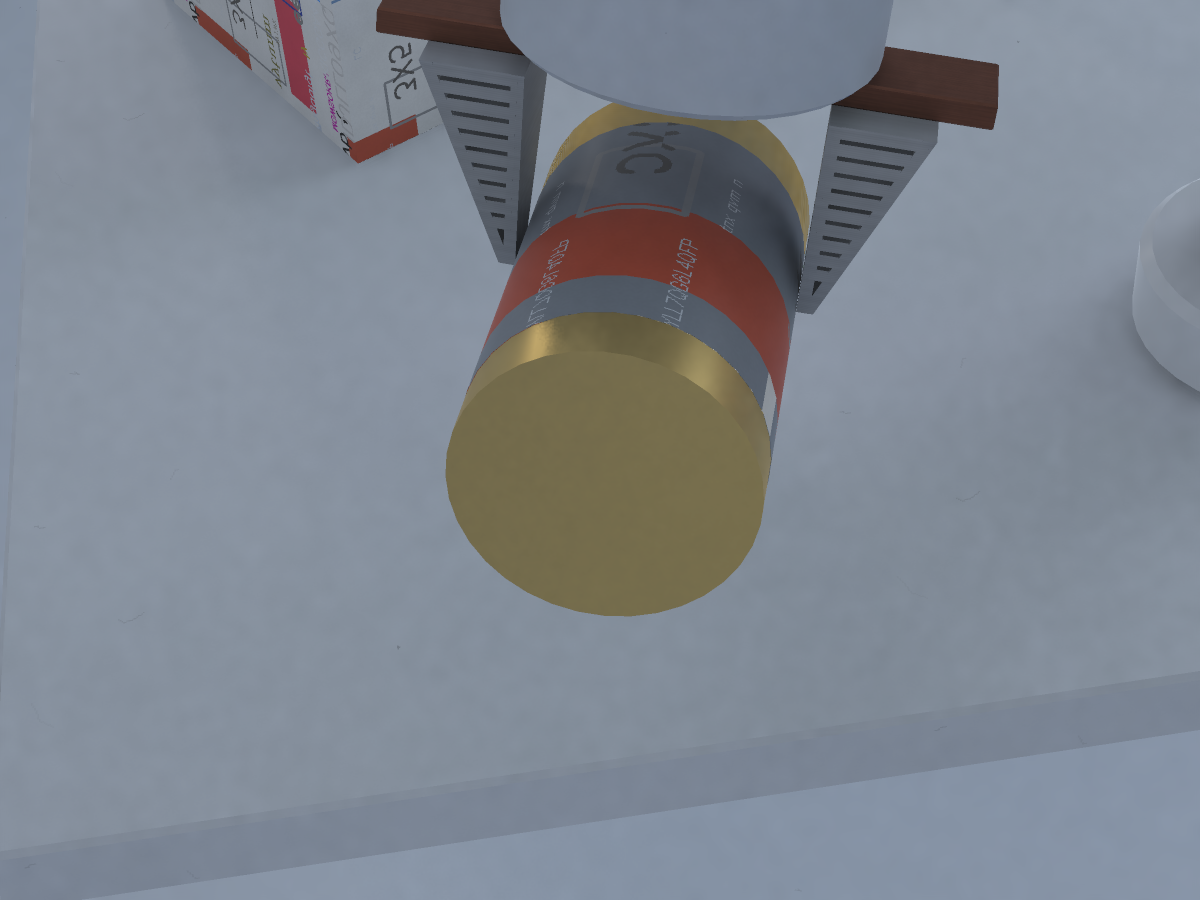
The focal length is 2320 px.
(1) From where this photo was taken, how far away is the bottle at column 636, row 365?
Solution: 0.450 m
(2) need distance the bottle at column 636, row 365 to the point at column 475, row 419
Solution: 0.036 m
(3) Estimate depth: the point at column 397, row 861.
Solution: 1.734 m
